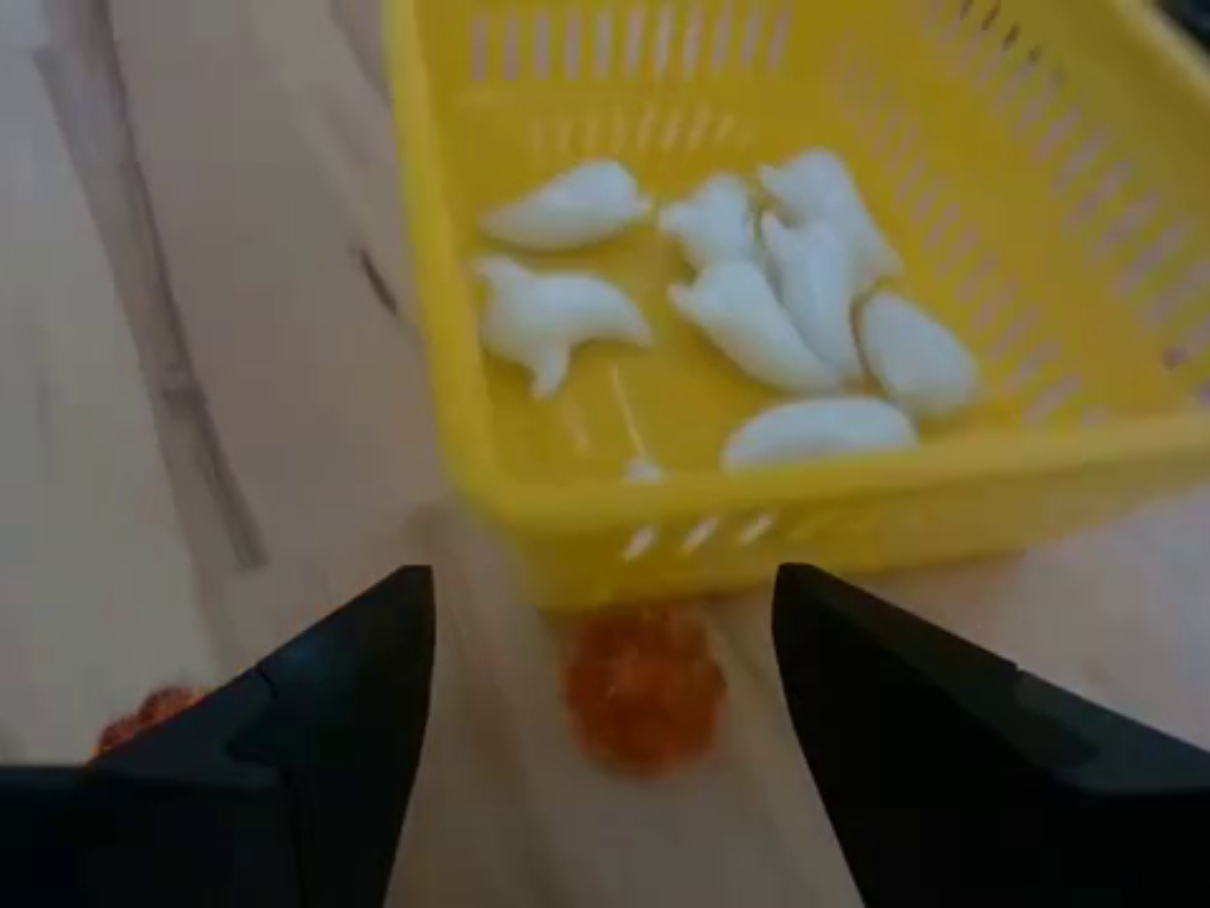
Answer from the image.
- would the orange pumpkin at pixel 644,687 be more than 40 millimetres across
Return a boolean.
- false
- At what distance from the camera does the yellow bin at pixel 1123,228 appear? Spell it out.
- one hundred twenty-three millimetres
